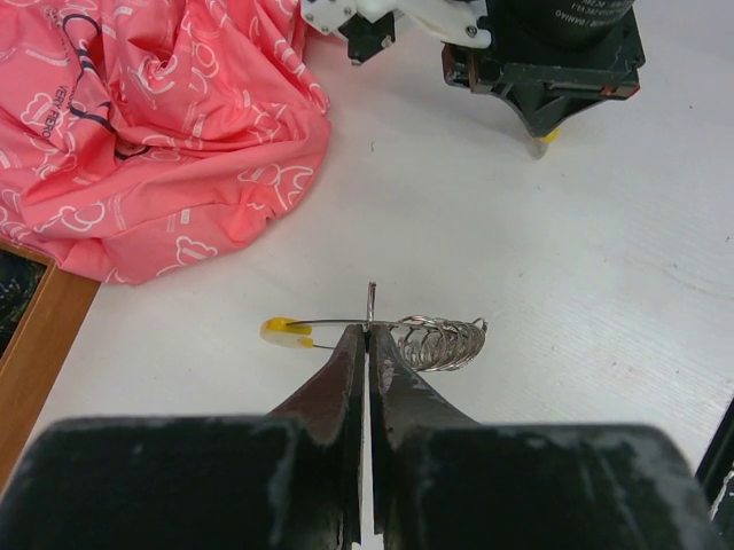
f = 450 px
point (554,41) depth = 208 millimetres
point (223,387) depth (from camera) = 341 millimetres
camera range to point (85,63) = 368 millimetres
point (223,387) to point (319,60) dist = 296 millimetres
point (562,495) camera range = 30 millimetres
